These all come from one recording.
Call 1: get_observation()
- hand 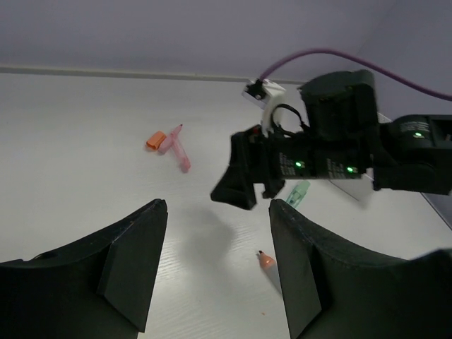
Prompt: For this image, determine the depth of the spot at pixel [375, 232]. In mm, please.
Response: 587 mm

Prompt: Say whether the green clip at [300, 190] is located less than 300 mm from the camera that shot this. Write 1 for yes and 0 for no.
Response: 0

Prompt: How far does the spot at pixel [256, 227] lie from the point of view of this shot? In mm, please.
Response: 495 mm

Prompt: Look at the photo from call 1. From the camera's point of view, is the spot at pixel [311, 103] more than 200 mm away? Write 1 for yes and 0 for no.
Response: 1

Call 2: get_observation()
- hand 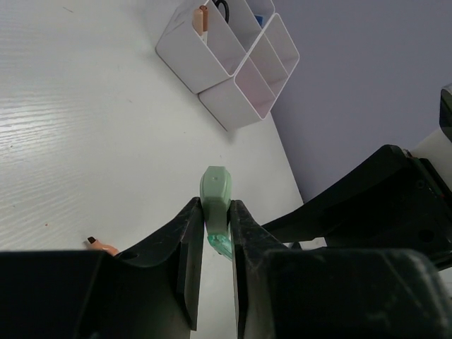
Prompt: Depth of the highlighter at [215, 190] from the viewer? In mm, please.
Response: 127 mm

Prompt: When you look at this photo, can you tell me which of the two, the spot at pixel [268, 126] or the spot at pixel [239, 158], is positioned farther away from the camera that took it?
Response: the spot at pixel [268, 126]

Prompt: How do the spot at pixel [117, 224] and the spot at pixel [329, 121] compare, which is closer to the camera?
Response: the spot at pixel [117, 224]

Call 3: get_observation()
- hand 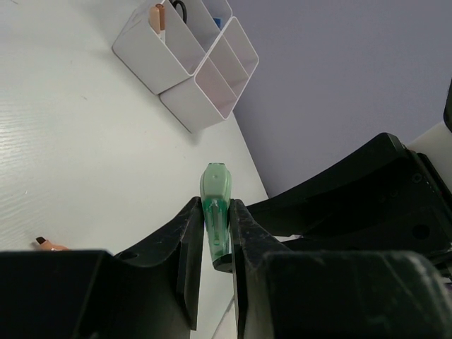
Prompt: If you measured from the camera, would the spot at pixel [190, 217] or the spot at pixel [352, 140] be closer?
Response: the spot at pixel [190, 217]

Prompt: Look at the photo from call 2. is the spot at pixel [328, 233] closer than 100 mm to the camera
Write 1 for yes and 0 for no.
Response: 0

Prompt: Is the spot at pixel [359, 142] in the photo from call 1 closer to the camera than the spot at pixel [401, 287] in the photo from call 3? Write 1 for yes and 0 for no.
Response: 0

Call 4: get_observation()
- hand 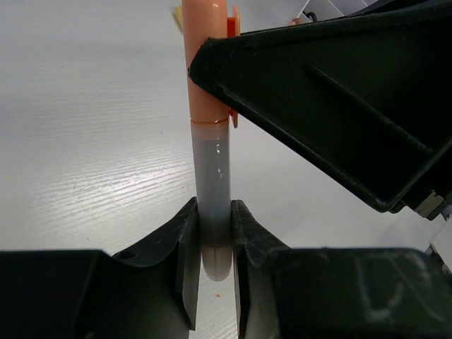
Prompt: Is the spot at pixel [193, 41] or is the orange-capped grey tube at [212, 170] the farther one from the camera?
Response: the orange-capped grey tube at [212, 170]

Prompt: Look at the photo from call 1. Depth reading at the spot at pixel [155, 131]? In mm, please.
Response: 554 mm

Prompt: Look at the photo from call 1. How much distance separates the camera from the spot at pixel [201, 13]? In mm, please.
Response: 627 mm

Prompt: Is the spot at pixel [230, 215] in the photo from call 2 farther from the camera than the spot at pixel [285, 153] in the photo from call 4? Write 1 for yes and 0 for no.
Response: 0

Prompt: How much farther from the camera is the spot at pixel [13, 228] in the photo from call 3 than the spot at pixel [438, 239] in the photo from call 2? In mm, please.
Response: 70 mm

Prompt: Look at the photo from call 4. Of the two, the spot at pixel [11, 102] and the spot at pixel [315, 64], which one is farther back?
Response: the spot at pixel [11, 102]

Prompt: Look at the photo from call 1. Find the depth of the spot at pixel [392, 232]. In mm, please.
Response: 604 mm

